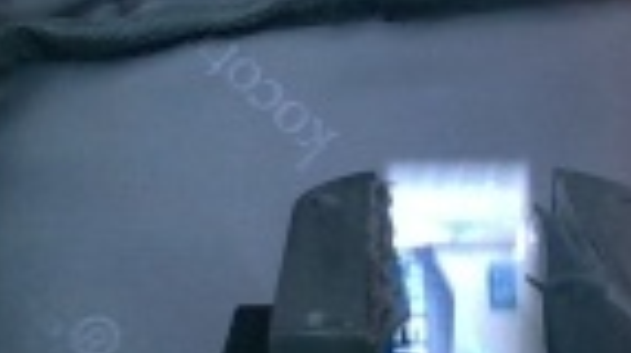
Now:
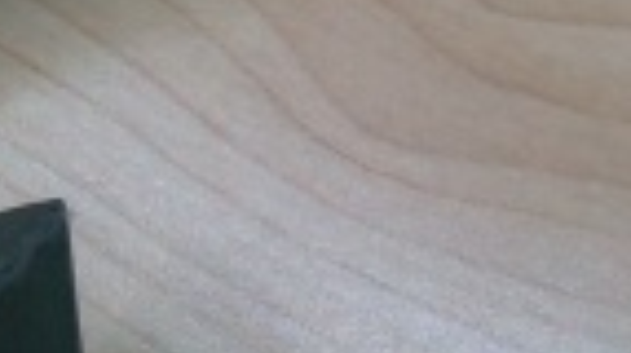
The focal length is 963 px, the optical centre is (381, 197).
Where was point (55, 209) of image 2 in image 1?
on the gripper
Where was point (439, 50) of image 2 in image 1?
out of view
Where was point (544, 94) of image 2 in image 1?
out of view
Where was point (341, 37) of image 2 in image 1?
out of view
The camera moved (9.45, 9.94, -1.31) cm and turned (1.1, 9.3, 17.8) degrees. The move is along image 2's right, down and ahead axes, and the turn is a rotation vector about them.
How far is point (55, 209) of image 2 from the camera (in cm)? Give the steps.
Match in image 1: it moves with the camera, so can't triangulate
Depth by eye ~ 8.1 cm
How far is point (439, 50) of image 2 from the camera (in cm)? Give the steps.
Match in image 1: out of view, so can't triangulate
Depth by eye ~ 12.2 cm
